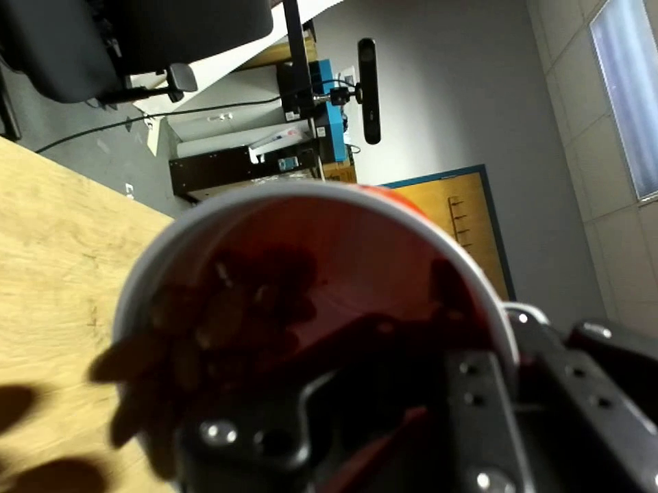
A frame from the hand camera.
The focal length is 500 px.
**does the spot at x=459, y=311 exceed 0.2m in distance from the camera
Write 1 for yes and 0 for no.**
0

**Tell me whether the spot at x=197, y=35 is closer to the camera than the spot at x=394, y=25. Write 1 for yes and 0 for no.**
1

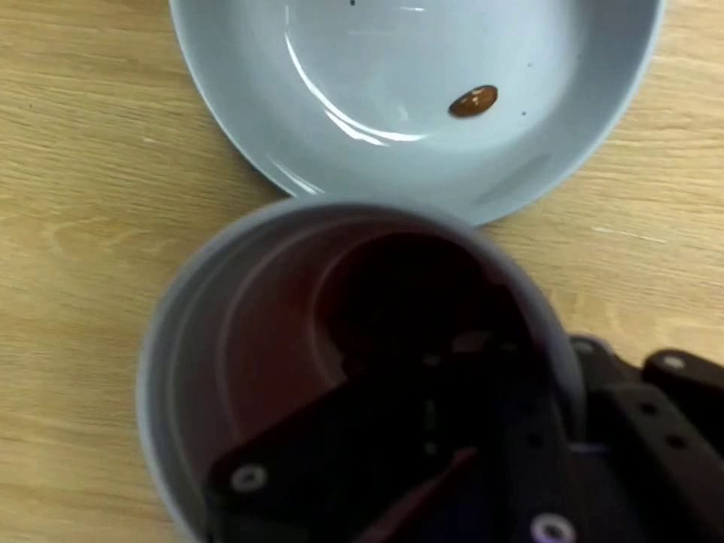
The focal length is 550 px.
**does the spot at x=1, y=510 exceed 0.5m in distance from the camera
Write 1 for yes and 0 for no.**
0

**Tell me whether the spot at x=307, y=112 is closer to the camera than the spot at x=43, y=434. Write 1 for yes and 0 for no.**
1

